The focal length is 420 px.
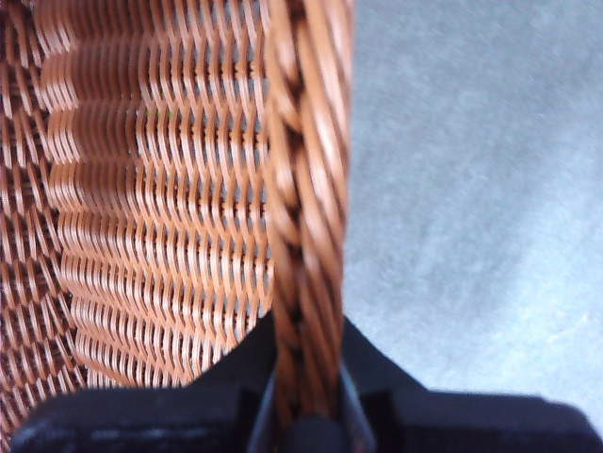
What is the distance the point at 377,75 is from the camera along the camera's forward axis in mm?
221

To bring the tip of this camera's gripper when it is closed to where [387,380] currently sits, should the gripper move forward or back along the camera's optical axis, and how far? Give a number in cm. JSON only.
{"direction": "back", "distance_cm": 5.1}

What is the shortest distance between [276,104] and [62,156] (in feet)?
0.552

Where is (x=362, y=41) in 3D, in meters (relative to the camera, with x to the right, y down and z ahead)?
(0.027, -0.094, 0.219)

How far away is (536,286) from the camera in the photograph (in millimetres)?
226

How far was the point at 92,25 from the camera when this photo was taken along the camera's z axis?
0.180 meters

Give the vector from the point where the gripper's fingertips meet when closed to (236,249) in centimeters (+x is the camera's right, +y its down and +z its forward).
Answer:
(-2.8, -1.6, 3.2)

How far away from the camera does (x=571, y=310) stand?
0.737 feet

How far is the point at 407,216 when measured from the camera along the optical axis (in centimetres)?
23.4

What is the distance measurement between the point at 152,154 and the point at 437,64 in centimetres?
14.4

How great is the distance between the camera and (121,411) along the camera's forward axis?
0.175 ft

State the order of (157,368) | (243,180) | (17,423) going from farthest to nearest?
(17,423) > (157,368) > (243,180)

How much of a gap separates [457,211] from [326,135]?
17.1 cm

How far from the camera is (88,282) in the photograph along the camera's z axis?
206 mm

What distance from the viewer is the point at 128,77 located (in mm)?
176

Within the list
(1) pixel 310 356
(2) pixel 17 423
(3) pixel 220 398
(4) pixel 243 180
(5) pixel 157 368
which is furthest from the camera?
(2) pixel 17 423

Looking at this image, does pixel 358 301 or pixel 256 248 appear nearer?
pixel 256 248

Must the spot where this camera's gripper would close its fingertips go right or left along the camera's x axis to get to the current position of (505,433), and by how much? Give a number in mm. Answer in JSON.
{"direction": "right", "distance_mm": 25}

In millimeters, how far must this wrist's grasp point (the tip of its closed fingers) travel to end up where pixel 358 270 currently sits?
117

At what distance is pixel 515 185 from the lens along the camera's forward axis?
218mm

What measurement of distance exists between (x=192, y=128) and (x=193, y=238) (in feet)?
0.143

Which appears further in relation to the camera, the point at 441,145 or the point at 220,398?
the point at 441,145

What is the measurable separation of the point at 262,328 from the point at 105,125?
0.435 feet

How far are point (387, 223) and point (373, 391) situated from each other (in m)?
0.166

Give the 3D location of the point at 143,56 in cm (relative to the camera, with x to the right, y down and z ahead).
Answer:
(-6.6, -6.7, 17.0)

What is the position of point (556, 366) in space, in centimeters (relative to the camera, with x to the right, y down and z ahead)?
(13.5, 7.7, 23.3)

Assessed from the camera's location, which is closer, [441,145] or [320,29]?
[320,29]
